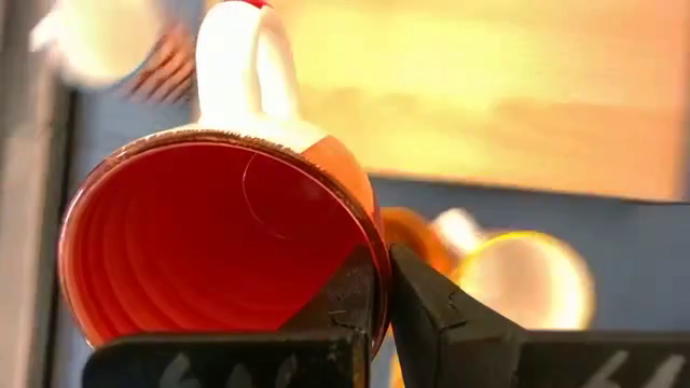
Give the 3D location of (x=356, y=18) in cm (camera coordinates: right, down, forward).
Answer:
(0.7, -15.2, 29.5)

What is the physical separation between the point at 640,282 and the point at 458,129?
21.1 cm

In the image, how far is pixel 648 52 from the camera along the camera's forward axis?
0.893ft

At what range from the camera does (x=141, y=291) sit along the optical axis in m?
0.112

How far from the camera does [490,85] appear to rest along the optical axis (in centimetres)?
28.3

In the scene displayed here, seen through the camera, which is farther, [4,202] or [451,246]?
[4,202]

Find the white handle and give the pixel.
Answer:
[243, 65]

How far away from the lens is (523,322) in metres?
0.218

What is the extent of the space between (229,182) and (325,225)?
0.124ft

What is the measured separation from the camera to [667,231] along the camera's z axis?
0.991ft

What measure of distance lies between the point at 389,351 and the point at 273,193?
242 millimetres

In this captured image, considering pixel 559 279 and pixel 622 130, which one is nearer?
pixel 559 279

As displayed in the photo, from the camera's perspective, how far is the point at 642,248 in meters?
0.304

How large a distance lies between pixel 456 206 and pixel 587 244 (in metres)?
0.119

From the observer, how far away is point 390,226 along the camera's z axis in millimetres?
240

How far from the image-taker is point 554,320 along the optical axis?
214mm

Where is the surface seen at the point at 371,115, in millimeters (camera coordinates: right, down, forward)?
(20, -69, 294)

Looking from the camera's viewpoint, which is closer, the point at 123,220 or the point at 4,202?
the point at 123,220
